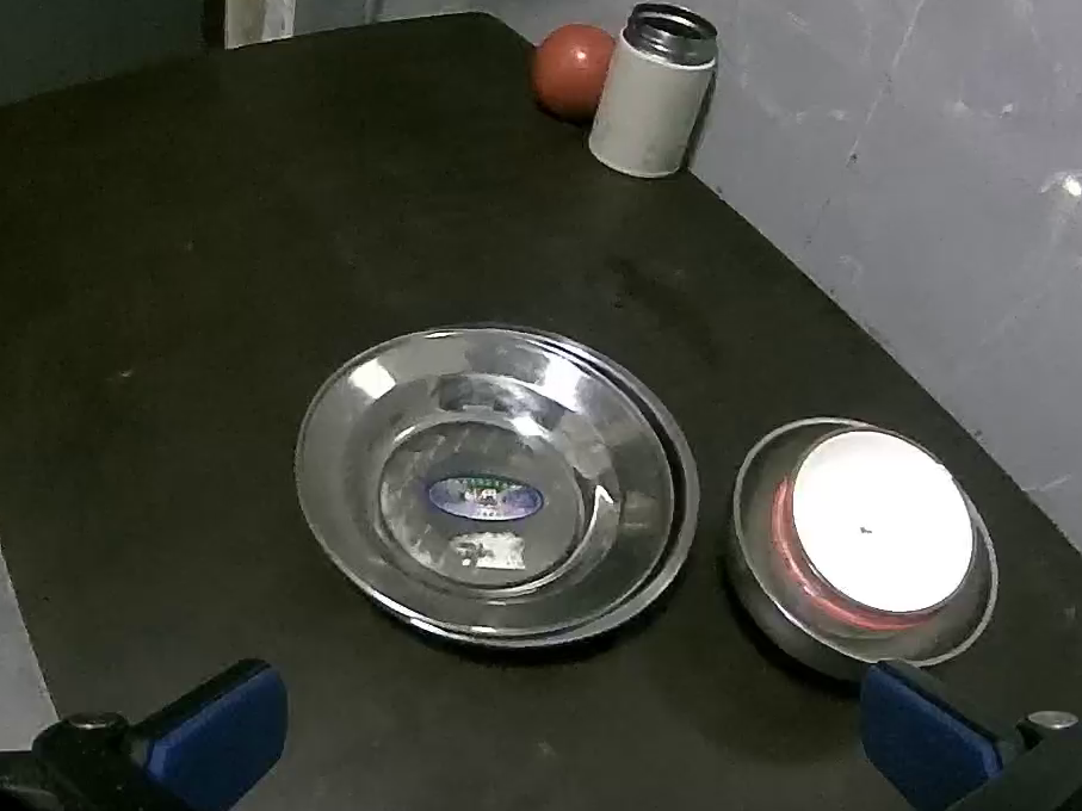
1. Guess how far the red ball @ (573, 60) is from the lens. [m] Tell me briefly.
The camera sees the red ball @ (573, 60) at a depth of 0.582 m.
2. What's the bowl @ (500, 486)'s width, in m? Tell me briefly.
Width-wise, the bowl @ (500, 486) comes in at 0.165 m.
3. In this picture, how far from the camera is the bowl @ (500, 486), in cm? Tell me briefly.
The z-distance from the camera to the bowl @ (500, 486) is 39.0 cm.
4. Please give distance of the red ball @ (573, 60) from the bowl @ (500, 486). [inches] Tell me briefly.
From the red ball @ (573, 60) to the bowl @ (500, 486) it is 13.5 in.
